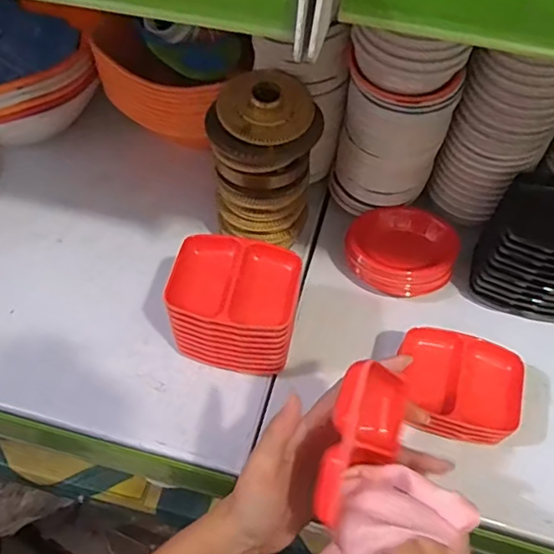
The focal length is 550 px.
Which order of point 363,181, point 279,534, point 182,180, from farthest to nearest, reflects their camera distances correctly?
point 182,180 > point 363,181 > point 279,534

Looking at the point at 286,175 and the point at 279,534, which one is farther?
the point at 286,175

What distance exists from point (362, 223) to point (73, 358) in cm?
29.1

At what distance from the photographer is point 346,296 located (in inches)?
21.15

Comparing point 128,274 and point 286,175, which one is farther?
point 128,274

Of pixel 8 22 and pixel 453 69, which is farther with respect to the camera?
pixel 8 22

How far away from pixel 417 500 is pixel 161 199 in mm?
408

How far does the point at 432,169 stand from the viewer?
1.726 feet

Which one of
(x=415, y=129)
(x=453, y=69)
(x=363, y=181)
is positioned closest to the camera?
(x=453, y=69)

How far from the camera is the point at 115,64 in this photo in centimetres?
54.7

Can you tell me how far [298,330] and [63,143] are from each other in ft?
1.119

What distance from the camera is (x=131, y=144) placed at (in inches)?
23.85

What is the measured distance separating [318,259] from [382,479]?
0.278 m

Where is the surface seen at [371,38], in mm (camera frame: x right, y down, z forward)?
(70, -175, 425)

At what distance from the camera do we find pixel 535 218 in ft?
1.523

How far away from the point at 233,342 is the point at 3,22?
1.534 feet

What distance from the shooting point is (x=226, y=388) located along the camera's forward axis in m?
0.472

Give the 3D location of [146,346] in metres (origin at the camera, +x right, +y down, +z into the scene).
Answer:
(-0.120, 0.065, 0.491)

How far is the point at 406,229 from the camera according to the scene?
508 millimetres

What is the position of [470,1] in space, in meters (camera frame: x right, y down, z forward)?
(0.072, -0.102, 0.217)

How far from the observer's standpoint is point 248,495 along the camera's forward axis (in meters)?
0.317

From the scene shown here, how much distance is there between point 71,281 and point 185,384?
0.528 ft

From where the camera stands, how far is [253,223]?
19.48 inches
